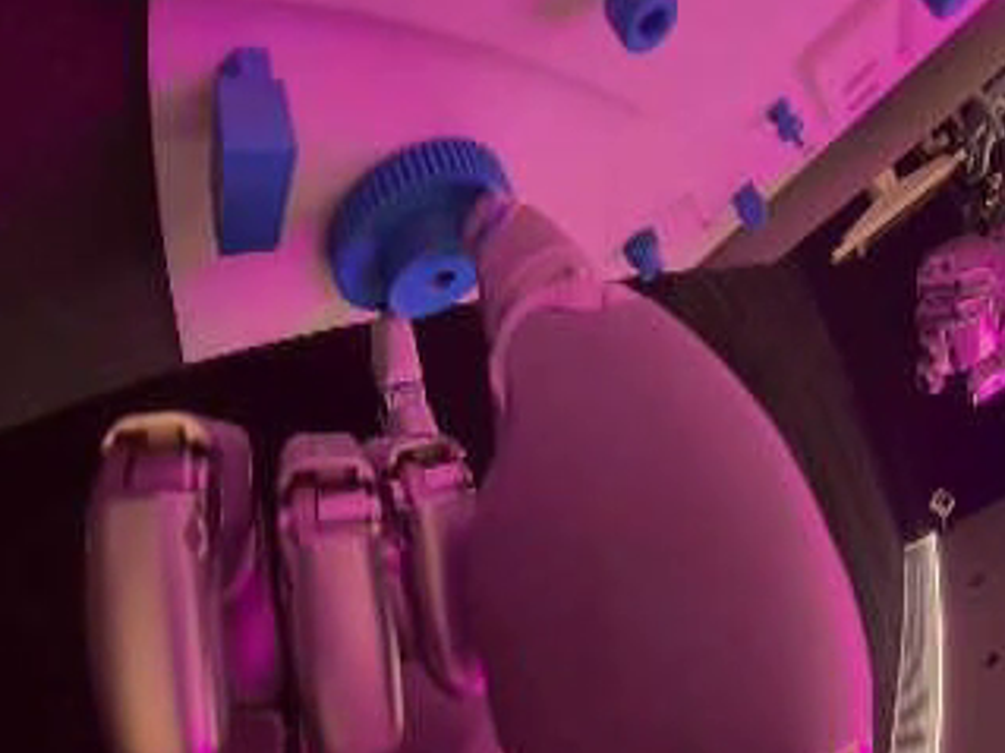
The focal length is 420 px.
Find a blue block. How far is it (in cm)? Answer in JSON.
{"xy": [250, 152], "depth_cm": 5.6}
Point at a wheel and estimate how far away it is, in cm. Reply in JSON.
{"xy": [423, 225], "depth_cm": 11.3}
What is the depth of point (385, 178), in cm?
10.1
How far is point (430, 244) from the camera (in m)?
0.114
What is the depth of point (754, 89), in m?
0.147
